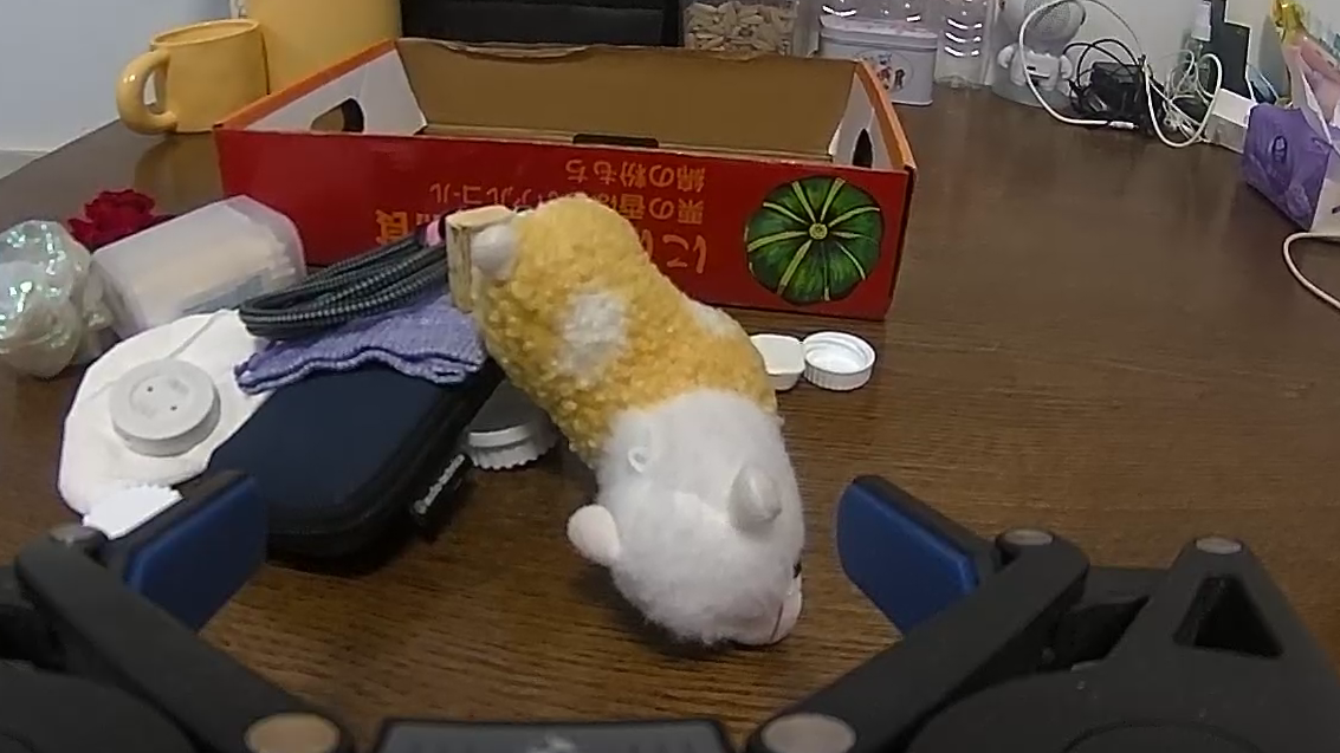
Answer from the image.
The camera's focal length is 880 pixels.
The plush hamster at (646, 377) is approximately 5.8 centimeters in width.
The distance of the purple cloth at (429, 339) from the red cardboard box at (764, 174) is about 17.0 centimeters.
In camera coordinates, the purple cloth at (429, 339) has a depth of 26.5 centimeters.
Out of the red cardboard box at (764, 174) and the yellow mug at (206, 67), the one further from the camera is the yellow mug.
